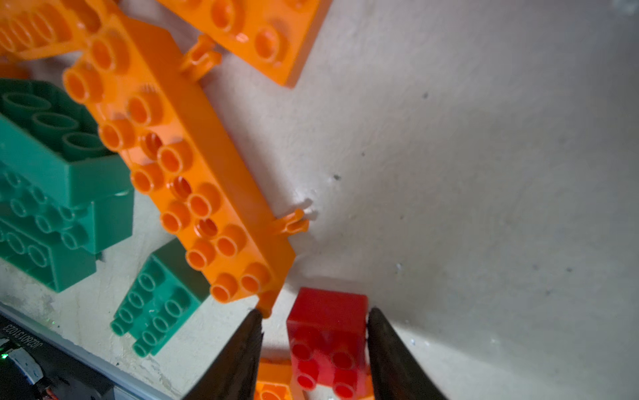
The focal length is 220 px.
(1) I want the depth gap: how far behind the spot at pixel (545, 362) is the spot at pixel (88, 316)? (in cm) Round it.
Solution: approx. 9 centimetres
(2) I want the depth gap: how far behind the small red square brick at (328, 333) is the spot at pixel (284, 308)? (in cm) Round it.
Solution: approx. 3 centimetres
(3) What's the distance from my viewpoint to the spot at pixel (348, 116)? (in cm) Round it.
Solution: approx. 8 centimetres
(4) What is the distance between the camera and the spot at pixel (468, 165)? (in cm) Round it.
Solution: approx. 7 centimetres
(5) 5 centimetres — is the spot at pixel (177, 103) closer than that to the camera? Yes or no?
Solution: no
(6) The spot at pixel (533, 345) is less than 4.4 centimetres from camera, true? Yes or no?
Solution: no
